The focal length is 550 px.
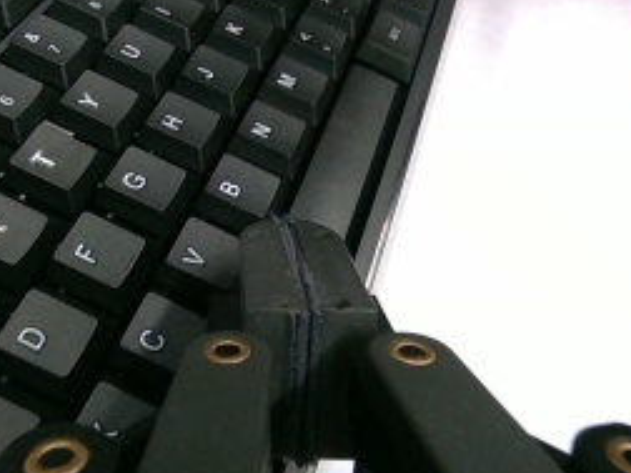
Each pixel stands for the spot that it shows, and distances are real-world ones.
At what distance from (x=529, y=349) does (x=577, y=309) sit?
22 mm

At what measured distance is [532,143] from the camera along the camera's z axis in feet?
0.607

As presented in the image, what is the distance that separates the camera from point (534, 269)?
0.523ft

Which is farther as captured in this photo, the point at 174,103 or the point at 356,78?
the point at 356,78

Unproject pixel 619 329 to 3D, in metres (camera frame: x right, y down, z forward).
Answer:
(0.080, 0.025, 0.158)

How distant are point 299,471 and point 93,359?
4.1 centimetres

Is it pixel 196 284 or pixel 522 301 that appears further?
pixel 522 301

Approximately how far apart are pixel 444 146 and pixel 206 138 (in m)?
0.081

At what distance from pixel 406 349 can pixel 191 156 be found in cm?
7.2

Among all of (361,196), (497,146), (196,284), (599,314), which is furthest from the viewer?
(497,146)

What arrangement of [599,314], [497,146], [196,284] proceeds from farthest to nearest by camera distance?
[497,146], [599,314], [196,284]

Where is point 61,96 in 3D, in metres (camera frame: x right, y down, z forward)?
(-0.060, -0.033, 0.120)

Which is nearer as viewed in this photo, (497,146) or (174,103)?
(174,103)

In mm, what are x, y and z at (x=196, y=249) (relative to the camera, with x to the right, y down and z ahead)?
(-25, 3, 109)

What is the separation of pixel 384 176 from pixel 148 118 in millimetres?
60

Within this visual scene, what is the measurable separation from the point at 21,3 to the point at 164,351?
96 millimetres

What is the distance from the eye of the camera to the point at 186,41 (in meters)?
0.138

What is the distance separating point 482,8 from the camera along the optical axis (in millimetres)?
213

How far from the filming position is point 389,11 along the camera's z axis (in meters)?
0.169

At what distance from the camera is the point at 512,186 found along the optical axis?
173 mm

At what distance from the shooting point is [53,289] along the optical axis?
3.90 inches

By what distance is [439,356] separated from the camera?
6.8 centimetres

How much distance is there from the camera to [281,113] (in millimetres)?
134
